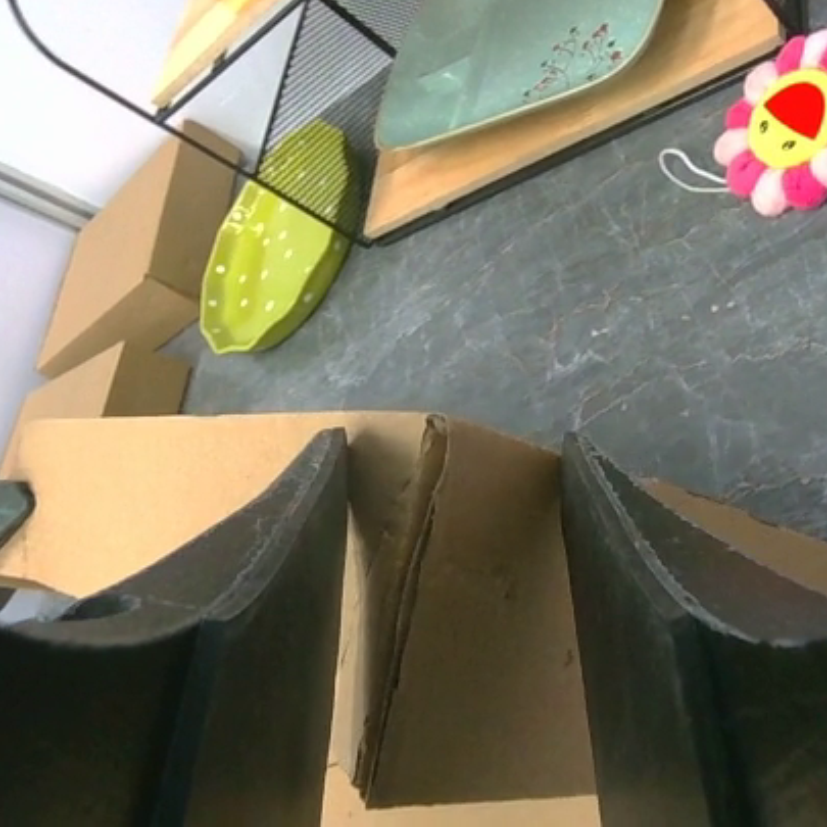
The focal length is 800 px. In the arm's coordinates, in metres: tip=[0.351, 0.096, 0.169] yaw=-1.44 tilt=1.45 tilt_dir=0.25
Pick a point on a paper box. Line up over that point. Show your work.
Paper box: pixel (462, 709)
Spot straight below the gripper: (464, 450)
Offset right in the image ≈ -0.002 m
Offset up in the image ≈ -0.044 m
Image right, in the arm's axes = (cos(yaw), sin(yaw)) = (cos(-1.44), sin(-1.44)) = (0.130, -0.991)
Image up, in the arm's axes = (-sin(yaw), cos(yaw)) = (0.991, 0.130)
Move = offset right · image right + offset up · image up = -0.002 · (0.130, -0.991) + (-0.044) · (0.991, 0.130) = (-0.044, -0.004) m
New position = tip + move = (0.351, 0.096) + (-0.044, -0.004) = (0.307, 0.092) m
Distance to move = √((-0.044)² + (-0.004)²) = 0.044 m
Lined up before moving (within 0.02 m)? 0.044 ≥ 0.02, so no
